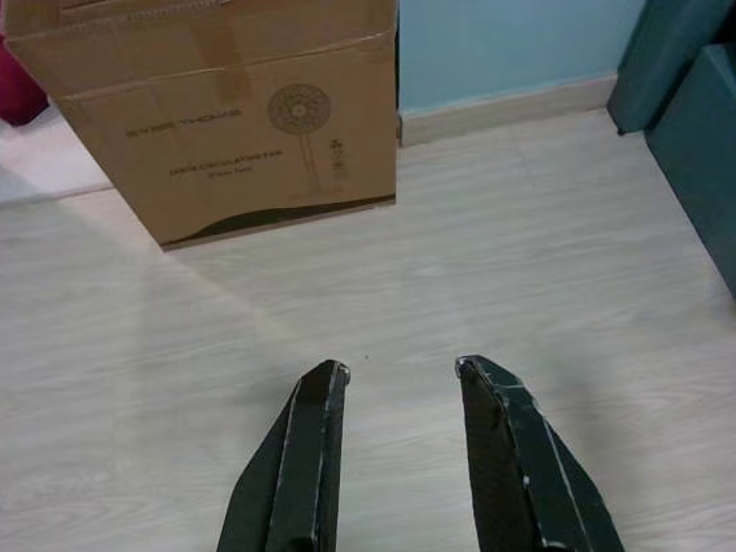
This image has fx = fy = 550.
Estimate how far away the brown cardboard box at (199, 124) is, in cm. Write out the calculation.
Real size ≈ 42.1 cm
Edge pixels: (71, 124), (395, 124)
Size in the image = 395 - 71 = 324 px
Distance = focal length × real size / size in the image = 550 × 42.1 / 324 = 71.5 cm
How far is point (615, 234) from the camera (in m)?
0.93
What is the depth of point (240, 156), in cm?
77.9
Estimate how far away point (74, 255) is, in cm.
96.2
